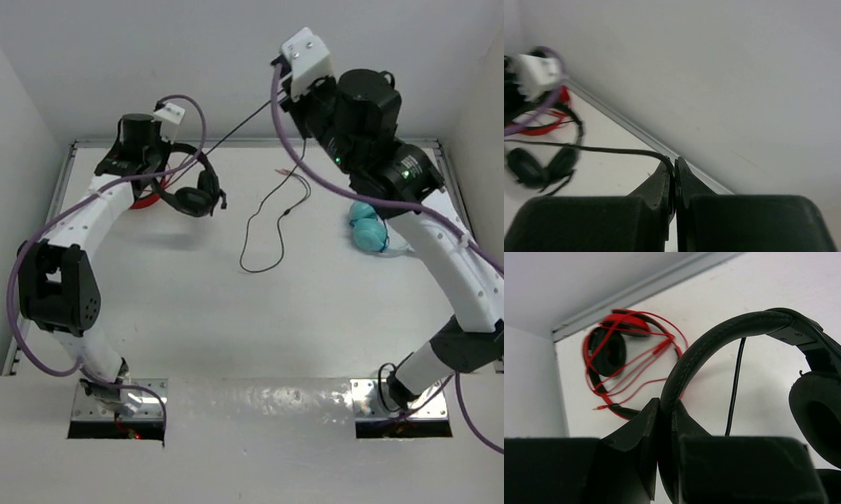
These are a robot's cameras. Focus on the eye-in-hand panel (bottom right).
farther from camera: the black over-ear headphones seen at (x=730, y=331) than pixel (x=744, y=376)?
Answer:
no
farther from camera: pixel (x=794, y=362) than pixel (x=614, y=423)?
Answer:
no
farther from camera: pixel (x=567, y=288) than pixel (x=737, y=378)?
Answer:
yes
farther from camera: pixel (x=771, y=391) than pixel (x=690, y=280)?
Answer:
no
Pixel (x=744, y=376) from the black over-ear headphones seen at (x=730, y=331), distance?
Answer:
8.9 inches
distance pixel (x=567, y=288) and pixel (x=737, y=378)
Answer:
15.2 inches
